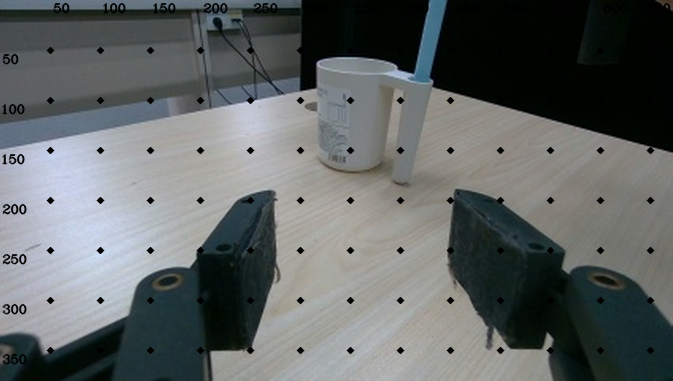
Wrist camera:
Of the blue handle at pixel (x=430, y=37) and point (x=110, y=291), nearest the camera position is point (x=110, y=291).
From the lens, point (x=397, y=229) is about 272 millimeters away.
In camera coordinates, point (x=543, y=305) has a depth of 70 millimeters.
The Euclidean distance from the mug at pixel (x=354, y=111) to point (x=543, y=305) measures 256 millimeters.
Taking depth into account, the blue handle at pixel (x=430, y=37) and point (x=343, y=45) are 1143 millimeters apart.
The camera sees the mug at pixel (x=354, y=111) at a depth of 308 millimeters.
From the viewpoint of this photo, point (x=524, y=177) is 359 millimeters away.
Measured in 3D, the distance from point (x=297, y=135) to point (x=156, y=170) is 163 millimeters.
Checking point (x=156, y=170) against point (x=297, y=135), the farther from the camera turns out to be point (x=297, y=135).
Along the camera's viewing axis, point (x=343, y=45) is 1327 millimeters out.
